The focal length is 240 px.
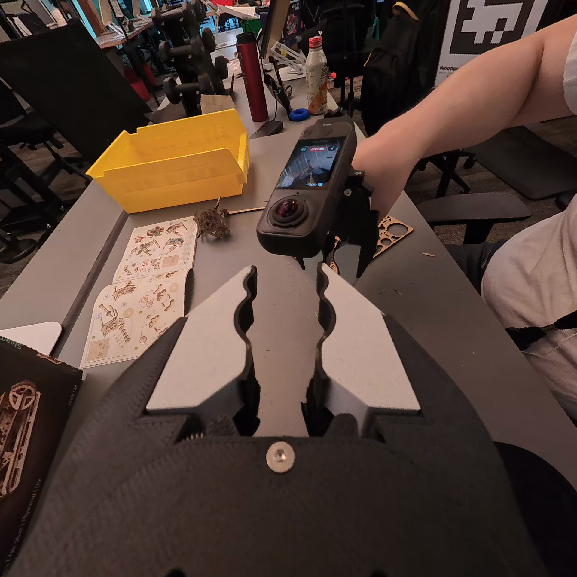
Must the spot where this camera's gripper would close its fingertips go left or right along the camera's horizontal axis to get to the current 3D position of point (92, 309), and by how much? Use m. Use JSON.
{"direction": "left", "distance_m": 0.313}

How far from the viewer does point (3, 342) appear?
0.23m

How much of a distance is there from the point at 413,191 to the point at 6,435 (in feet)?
6.18

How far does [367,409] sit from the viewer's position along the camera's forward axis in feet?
0.21

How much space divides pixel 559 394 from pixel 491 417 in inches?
7.09

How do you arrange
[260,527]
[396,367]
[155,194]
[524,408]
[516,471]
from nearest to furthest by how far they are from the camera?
1. [260,527]
2. [396,367]
3. [516,471]
4. [524,408]
5. [155,194]

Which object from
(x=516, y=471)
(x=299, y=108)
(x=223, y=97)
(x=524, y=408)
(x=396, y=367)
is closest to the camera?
(x=396, y=367)

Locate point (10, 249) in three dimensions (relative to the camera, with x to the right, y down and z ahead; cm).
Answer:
(-200.6, -27.8, 174.6)

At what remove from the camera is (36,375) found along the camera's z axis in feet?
0.85

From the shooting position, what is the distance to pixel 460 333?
0.925 feet

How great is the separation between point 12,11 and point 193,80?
310.2cm

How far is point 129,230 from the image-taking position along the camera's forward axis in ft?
1.66

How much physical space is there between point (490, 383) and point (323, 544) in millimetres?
294

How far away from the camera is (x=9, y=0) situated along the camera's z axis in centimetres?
168.3

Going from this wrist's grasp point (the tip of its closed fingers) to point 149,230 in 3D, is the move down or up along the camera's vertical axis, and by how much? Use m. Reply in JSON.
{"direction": "up", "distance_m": 0.103}

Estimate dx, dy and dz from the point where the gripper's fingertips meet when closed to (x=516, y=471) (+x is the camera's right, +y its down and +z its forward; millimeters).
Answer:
(182, 160, 40)

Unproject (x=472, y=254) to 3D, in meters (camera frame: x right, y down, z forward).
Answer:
(0.366, -0.067, 0.481)

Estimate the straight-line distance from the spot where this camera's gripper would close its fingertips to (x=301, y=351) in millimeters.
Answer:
171

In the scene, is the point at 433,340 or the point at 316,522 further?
the point at 433,340

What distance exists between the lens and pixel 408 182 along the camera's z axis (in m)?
1.66

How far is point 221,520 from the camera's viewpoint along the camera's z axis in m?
0.04

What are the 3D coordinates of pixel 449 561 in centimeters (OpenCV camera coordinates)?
(2.5, 4.3, 3.8)

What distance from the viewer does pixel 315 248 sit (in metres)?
0.15

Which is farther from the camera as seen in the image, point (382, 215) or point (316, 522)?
point (382, 215)

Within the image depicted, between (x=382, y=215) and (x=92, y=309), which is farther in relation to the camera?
(x=92, y=309)

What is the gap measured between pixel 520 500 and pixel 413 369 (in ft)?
0.72

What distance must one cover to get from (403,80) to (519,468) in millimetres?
1309
